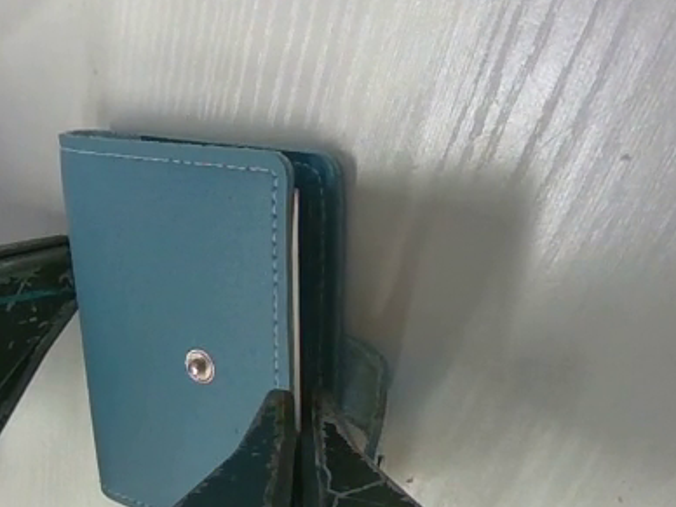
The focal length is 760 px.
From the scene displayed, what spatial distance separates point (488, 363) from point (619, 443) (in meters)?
0.029

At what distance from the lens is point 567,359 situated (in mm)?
146

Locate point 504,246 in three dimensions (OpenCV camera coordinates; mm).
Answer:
(32, -1, 148)

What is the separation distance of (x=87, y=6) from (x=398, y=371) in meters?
0.122

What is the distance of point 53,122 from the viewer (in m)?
0.215

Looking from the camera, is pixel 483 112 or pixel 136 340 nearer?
pixel 483 112

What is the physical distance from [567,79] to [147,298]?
4.29 inches

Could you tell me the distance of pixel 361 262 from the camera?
16.7cm

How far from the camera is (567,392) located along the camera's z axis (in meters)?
0.147

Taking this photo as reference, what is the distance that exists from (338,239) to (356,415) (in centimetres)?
4.1

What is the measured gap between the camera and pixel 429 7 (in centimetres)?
14.6

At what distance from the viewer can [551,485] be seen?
6.02 inches

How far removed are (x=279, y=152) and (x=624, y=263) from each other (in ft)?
0.239

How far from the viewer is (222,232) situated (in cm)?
16.7

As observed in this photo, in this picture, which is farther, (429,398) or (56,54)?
(56,54)

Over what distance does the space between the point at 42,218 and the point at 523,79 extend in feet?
0.502

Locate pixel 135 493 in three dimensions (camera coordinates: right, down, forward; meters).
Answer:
(-0.058, 0.069, 0.209)

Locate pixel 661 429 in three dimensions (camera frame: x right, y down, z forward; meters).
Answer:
(0.059, 0.032, 0.138)

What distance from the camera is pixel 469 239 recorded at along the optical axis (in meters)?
0.151

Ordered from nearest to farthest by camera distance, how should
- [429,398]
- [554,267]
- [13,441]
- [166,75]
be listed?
[554,267] < [429,398] < [166,75] < [13,441]

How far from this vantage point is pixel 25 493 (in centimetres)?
27.8

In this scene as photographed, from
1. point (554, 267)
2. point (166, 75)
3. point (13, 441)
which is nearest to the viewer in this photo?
point (554, 267)

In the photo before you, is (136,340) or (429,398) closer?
(429,398)
